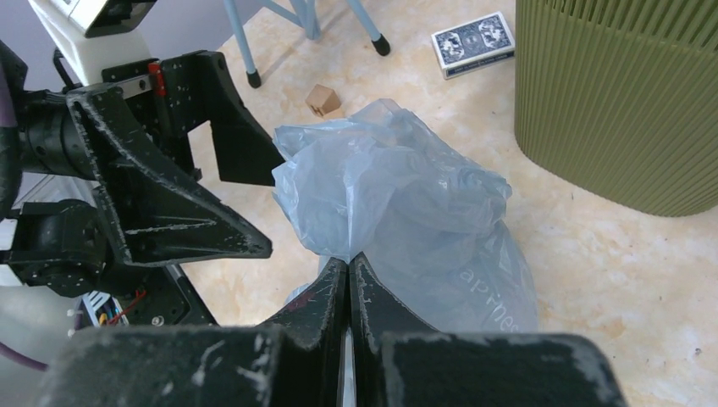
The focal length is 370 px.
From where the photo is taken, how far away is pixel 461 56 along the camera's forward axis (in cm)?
44.8

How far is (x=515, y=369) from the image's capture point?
0.032 m

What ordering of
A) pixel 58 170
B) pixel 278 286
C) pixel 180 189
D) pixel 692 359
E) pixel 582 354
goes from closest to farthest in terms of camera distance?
pixel 582 354 → pixel 180 189 → pixel 58 170 → pixel 692 359 → pixel 278 286

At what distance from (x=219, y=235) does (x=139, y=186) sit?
0.049 meters

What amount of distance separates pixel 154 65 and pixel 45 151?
8.7 centimetres

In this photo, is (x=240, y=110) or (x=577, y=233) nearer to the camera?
(x=240, y=110)

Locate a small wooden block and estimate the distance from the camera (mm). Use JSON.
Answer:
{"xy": [323, 99], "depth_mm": 470}

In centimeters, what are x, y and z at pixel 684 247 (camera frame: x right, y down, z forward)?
(28.7, 3.6, 31.9)

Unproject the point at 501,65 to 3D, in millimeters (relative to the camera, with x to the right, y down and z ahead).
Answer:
(175, -173, 448)

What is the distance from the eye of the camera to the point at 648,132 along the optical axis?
0.805 ft

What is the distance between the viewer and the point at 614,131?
10.47 inches

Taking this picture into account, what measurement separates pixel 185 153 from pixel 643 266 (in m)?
0.397

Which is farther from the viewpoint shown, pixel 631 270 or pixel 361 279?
pixel 631 270

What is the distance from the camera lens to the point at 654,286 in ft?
1.031

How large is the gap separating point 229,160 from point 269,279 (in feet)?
0.585

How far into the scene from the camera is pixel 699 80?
0.191 metres

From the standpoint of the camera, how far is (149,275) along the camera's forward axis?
1.513ft

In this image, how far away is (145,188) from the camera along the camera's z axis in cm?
19.7

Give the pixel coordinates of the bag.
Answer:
[399, 203]
